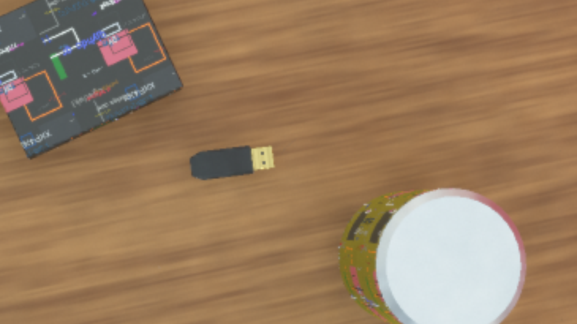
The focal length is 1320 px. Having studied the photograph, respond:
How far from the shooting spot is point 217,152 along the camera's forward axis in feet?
2.390

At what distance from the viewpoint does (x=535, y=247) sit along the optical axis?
0.759 meters

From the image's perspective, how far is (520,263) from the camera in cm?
64.4

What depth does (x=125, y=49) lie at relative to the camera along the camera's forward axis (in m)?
0.704

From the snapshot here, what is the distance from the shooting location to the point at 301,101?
2.437 ft

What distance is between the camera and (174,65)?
0.734 meters

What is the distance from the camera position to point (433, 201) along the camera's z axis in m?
0.639

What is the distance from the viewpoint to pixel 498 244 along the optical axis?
0.642 meters
